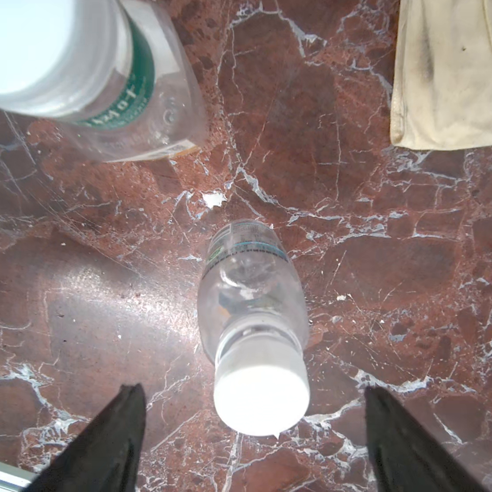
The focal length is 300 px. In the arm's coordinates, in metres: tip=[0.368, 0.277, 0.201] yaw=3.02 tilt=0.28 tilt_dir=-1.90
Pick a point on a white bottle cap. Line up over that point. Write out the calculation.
White bottle cap: pixel (9, 30)
Where the gripper would land: (249, 333)
Error right in the picture: about -0.051 m
Error up in the picture: about 0.093 m
Picture right, in the arm's axes = (cos(yaw), sin(yaw)) = (cos(3.02), sin(3.02)) = (-0.993, 0.121)
Picture up, in the arm's axes = (-sin(yaw), cos(yaw)) = (-0.121, -0.993)
Move = error right * picture right + error up * picture up = -0.051 * (-0.993, 0.121) + 0.093 * (-0.121, -0.993) = (0.039, -0.099) m
Goal = tip + move = (0.368, 0.277) + (0.039, -0.099) = (0.407, 0.178) m
Distance to move = sqrt(0.039^2 + (-0.099)^2) = 0.106 m
Lined up before the move (within 0.02 m)? 0.106 >= 0.02, so no
